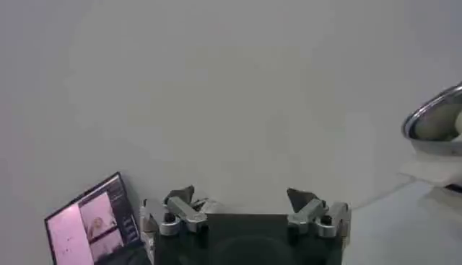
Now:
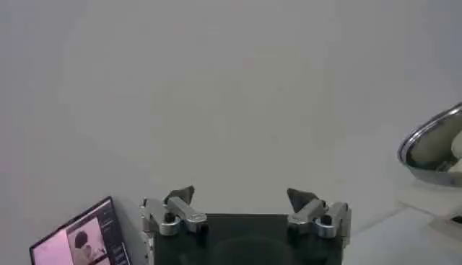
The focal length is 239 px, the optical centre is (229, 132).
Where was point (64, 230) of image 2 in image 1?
[76, 204]
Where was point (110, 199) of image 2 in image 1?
[118, 175]
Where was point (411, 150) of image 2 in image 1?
[415, 125]
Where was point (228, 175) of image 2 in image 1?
[233, 152]
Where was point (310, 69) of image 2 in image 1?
[317, 46]
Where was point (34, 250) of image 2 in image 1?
[48, 221]
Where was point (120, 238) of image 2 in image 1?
[130, 211]
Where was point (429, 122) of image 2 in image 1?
[435, 99]
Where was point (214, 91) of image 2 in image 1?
[220, 68]
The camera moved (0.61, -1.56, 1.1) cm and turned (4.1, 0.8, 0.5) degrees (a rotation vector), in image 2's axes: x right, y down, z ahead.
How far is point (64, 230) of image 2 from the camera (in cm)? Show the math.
In image 1: (76, 204)
Lens distortion: small
With the camera's turn undone = (76, 204) rotated by (-4.1, -0.8, -0.5) degrees = (68, 225)
Parallax in y = 225 - 230 = -5 px, too small to triangulate
Depth ≈ 77.8 cm
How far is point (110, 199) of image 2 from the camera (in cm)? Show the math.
In image 1: (118, 175)
Lens distortion: small
With the camera's turn undone = (118, 175) rotated by (-4.1, -0.8, -0.5) degrees = (113, 194)
Parallax in y = 194 - 199 = -5 px, too small to triangulate
Depth ≈ 74.6 cm
